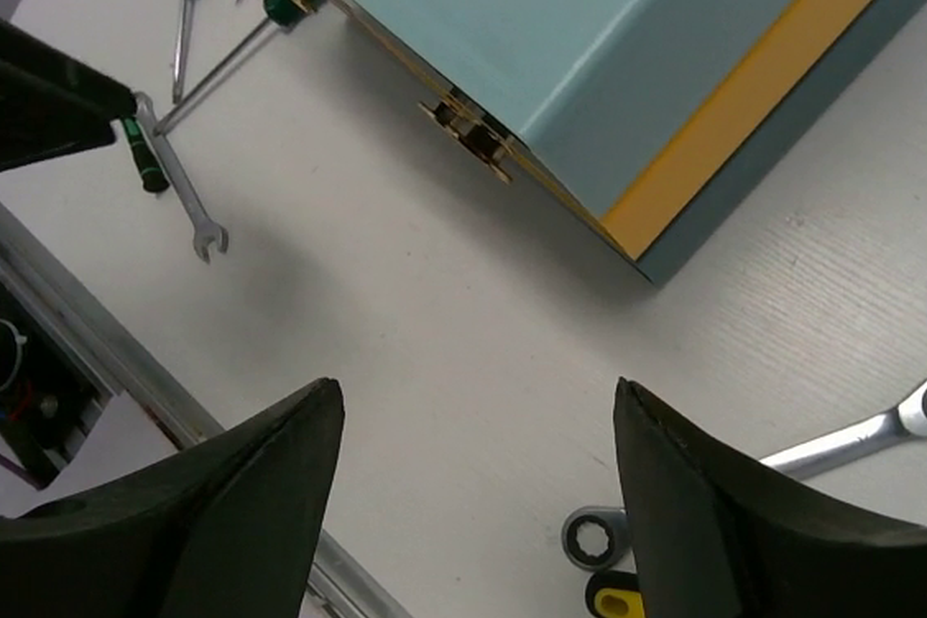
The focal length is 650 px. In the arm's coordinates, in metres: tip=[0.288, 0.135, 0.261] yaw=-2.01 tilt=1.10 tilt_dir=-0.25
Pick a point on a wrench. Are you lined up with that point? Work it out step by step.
Wrench: at (211, 234)
Going straight down, the gripper lands at: (647, 421)
Error right in the image ≈ -0.340 m
Error up in the image ≈ 0.150 m
Image right, in the arm's axes = (cos(yaw), sin(yaw)) = (cos(-2.01), sin(-2.01)) = (-0.425, -0.905)
Image up, in the arm's axes = (-sin(yaw), cos(yaw)) = (0.905, -0.425)
Move = error right × image right + error up × image up = -0.340 × (-0.425, -0.905) + 0.150 × (0.905, -0.425) = (0.280, 0.244) m
New position = tip + move = (0.288, 0.135) + (0.280, 0.244) = (0.568, 0.379) m
Distance to move = √(0.280² + 0.244²) = 0.371 m
Lined up (within 0.02 m)? 0.371 ≥ 0.02, so no
